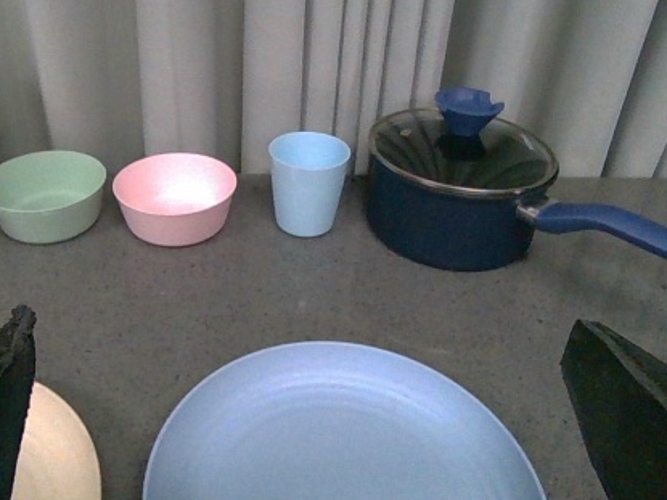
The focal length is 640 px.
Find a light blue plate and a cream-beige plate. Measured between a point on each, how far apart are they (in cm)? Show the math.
Light blue plate: pixel (346, 467), depth ~ 39.3 cm
Cream-beige plate: pixel (66, 478), depth ~ 36.6 cm
Difference across the image ~ 16.5 cm
Depth difference = 39.3 - 36.6 = 2.7 cm
Total distance = sqrt(difference across the image**2 + depth difference**2) = sqrt(16.5**2 + 2.7**2) = 16.7 cm
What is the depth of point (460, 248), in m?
0.556
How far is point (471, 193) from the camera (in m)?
0.523
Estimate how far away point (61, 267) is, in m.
0.566
